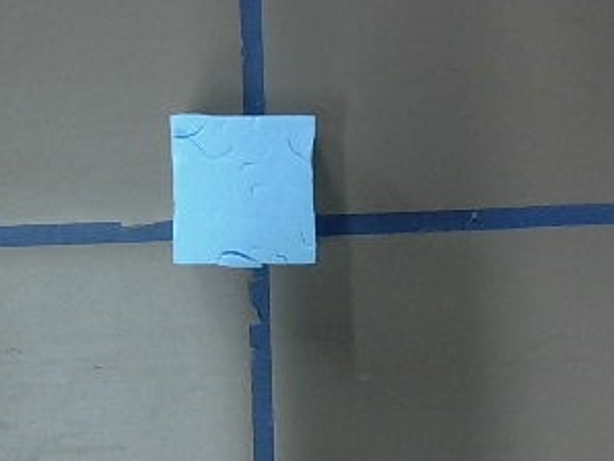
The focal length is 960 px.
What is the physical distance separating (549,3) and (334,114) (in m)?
0.109

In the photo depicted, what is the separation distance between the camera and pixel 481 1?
1.471 ft

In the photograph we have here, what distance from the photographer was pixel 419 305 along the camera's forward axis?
457 millimetres

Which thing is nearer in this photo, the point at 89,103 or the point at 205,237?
the point at 205,237

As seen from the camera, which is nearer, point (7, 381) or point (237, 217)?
point (237, 217)

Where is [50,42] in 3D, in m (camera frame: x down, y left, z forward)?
(-0.087, 0.118, 0.439)

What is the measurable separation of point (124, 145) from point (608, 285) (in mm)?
237

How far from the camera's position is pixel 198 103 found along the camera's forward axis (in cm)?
44.5

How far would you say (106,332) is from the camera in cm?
45.1

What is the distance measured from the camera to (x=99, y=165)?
445 mm

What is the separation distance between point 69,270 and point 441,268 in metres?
0.177

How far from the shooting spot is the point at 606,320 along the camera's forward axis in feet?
1.517

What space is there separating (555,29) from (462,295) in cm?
12.9

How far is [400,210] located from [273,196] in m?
0.086

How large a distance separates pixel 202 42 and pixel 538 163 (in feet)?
0.543

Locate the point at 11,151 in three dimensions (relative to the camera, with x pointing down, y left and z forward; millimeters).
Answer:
(-37, 138, 442)

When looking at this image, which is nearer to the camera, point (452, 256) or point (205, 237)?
point (205, 237)

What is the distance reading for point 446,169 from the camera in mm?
453

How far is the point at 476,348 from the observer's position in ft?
1.511

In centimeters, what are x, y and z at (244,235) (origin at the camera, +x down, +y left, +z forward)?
(0.2, 2.6, 39.0)

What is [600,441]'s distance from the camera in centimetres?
46.7
